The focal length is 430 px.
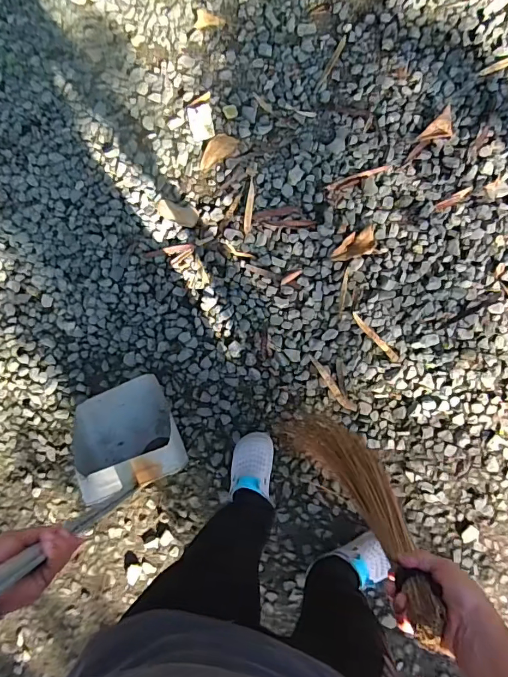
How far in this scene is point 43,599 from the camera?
4.097 ft

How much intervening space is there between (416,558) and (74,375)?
3.638 feet

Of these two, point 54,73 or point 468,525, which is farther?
point 54,73

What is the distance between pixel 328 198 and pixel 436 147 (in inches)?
13.23

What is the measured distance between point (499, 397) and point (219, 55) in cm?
131.6

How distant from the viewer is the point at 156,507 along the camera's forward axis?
4.081 ft

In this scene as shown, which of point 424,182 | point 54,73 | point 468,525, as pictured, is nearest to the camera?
point 468,525

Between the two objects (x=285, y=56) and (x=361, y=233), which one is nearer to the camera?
(x=361, y=233)

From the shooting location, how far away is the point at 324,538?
3.833ft

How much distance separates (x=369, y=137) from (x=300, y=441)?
910mm

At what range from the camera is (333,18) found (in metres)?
1.347

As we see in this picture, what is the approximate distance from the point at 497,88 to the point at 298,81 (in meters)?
0.573

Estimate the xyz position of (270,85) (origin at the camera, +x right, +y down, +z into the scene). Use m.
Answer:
(0.052, -0.788, 1.350)

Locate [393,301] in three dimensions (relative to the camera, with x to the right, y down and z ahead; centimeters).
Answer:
(38.9, -10.4, 120.8)

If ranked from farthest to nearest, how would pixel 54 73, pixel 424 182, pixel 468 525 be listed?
pixel 54 73, pixel 424 182, pixel 468 525

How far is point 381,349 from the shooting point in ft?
3.911

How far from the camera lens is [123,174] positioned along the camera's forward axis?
4.496ft

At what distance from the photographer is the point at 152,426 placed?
1269mm

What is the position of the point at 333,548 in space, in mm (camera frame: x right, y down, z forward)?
(213, 560, 1155)

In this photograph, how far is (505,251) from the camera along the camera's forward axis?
1.182 metres

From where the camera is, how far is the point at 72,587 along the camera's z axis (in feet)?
4.083

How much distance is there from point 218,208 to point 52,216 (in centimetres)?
55.0
